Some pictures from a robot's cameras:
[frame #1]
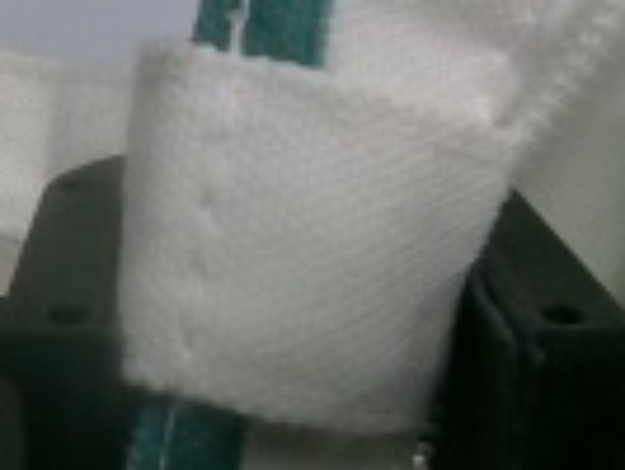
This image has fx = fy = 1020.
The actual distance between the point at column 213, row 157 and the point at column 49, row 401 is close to two centimetres.
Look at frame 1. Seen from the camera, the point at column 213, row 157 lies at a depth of eight centimetres.
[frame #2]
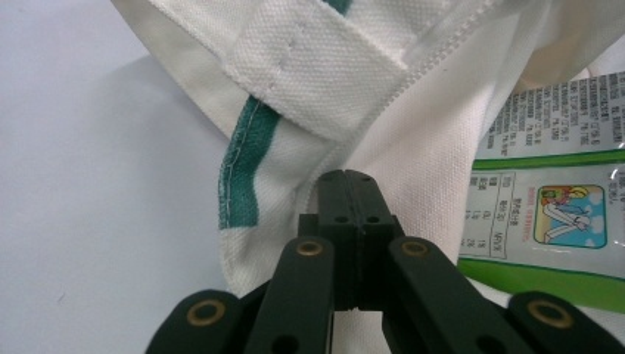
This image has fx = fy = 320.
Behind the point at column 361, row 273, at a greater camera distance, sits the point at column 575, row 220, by four centimetres.
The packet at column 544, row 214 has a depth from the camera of twelve centimetres.
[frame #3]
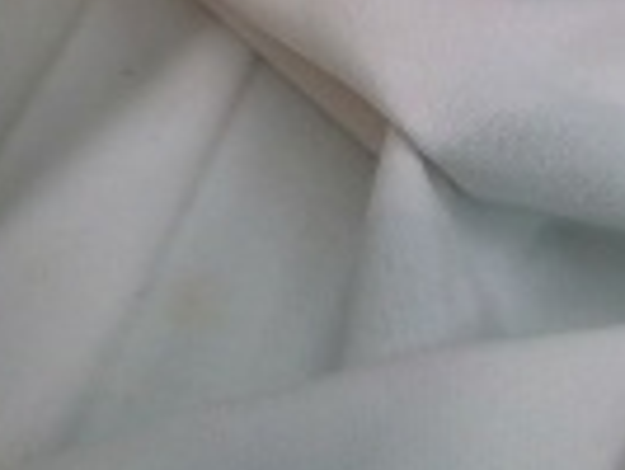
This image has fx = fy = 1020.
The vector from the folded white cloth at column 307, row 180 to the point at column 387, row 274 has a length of five centimetres.
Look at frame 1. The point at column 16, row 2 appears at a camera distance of twenty-five centimetres.
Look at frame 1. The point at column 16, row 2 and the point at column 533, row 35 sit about twenty centimetres from each other.
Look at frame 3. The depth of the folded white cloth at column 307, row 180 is twenty centimetres.
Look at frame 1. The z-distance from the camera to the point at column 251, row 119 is eight centimetres.
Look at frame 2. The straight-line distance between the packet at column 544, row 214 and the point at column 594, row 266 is two centimetres.
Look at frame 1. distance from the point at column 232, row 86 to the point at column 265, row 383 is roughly two centimetres
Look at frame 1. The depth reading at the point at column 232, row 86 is eight centimetres.
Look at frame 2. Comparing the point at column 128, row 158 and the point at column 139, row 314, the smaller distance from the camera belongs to the point at column 139, row 314.
